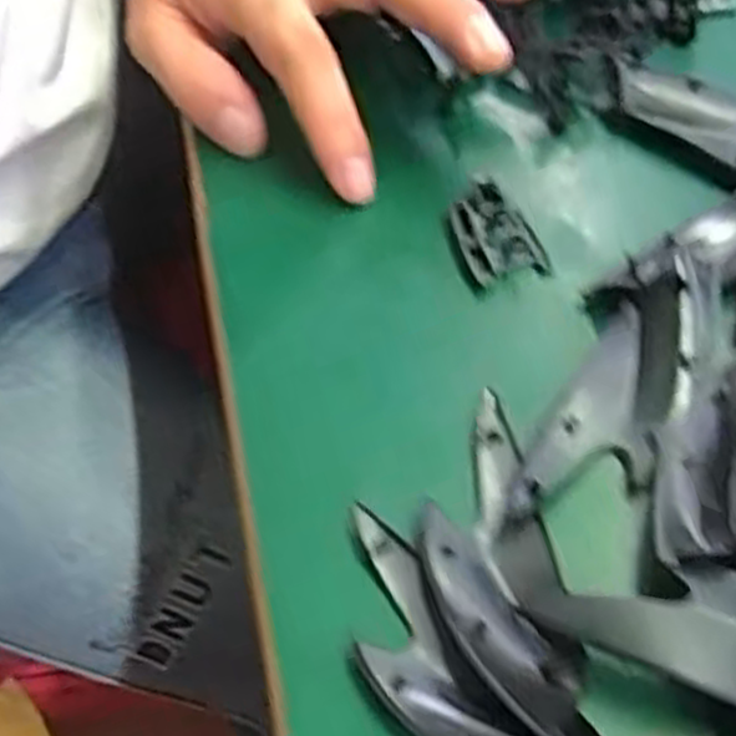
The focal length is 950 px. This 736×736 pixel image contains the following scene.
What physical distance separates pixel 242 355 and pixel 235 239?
0.054m

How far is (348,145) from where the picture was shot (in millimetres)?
345

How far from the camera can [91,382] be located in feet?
1.558

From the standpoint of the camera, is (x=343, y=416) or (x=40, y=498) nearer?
(x=343, y=416)

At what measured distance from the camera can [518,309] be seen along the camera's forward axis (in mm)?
314

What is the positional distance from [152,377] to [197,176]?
151 mm

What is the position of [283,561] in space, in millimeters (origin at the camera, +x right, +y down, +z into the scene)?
(-24, 55, 264)

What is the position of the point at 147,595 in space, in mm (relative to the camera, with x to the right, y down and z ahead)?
(-103, 107, 435)

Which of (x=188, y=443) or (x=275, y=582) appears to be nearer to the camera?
(x=275, y=582)

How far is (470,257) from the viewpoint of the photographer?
323 millimetres

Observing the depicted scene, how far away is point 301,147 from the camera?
368 mm

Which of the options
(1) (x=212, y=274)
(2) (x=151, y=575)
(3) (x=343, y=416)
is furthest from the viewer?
(2) (x=151, y=575)

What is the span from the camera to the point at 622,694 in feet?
0.723

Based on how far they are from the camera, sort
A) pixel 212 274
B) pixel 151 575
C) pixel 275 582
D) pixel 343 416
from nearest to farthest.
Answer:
pixel 275 582, pixel 343 416, pixel 212 274, pixel 151 575

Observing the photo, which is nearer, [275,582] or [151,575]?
[275,582]

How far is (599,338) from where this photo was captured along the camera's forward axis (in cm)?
29.5

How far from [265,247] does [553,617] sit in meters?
0.175

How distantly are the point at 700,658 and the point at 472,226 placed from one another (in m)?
0.168

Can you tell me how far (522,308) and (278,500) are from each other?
10.2 centimetres

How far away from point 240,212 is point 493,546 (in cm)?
16.7

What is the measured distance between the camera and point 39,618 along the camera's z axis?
0.450m

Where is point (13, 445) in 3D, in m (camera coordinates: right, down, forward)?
(-0.167, 0.037, 0.447)

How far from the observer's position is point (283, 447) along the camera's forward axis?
0.289 metres
